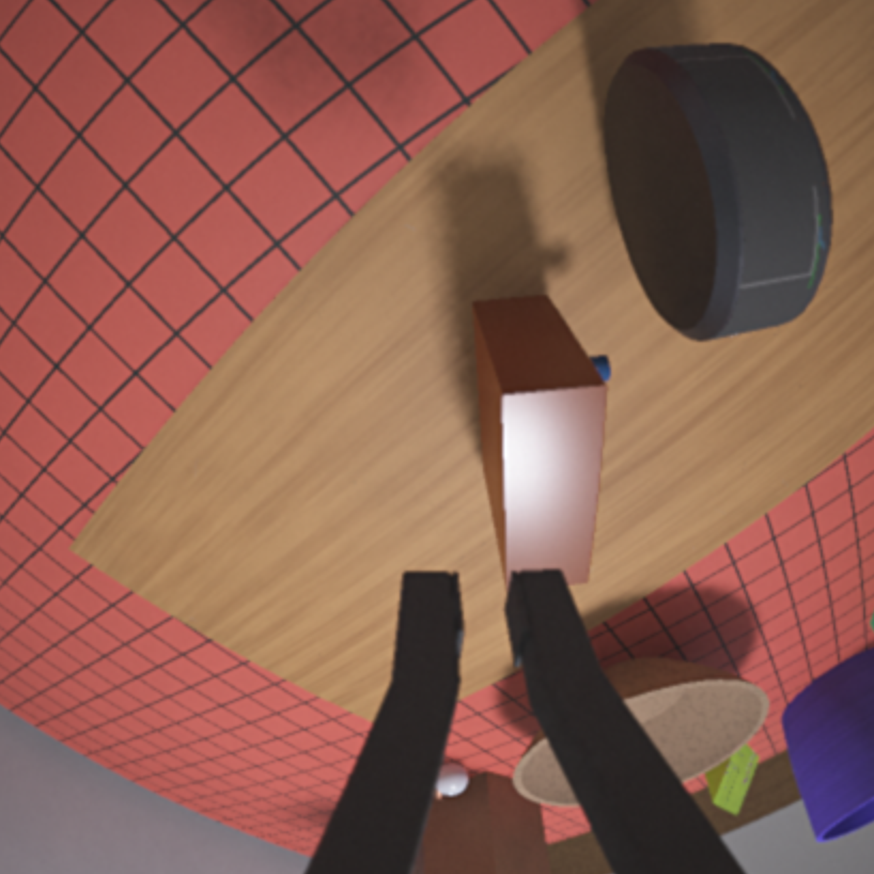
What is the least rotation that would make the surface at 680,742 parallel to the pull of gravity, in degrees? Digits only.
43
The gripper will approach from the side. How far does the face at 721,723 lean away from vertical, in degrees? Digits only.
41
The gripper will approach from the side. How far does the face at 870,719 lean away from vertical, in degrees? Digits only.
3
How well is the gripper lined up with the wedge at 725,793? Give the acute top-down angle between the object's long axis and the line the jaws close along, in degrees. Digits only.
46
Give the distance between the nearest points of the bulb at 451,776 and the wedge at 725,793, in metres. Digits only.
0.224
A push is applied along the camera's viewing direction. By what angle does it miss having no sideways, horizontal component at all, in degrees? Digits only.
34
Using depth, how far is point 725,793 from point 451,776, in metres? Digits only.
0.264
